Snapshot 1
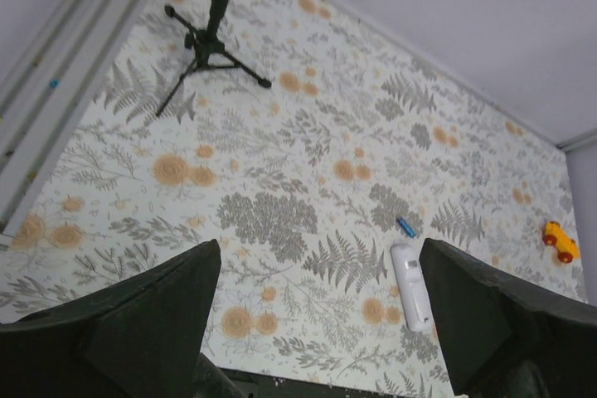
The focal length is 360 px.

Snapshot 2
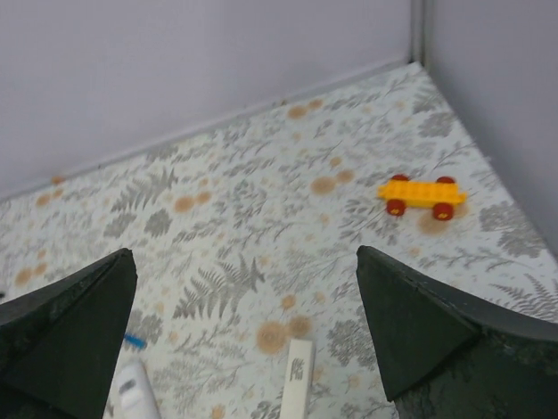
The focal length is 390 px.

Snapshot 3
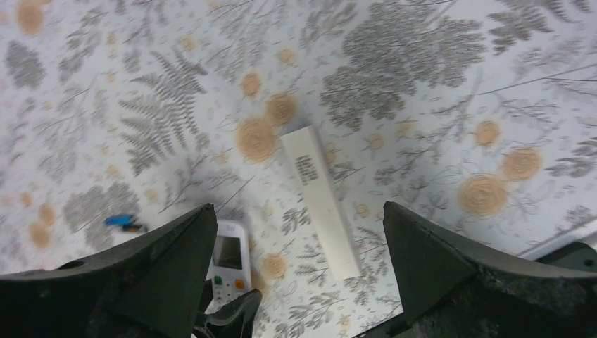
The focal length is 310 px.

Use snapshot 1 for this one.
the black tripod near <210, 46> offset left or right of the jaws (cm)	16.0 to the left
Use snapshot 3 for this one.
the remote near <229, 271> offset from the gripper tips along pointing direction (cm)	4.7
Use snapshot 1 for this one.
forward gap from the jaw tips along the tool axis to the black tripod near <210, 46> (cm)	39.6
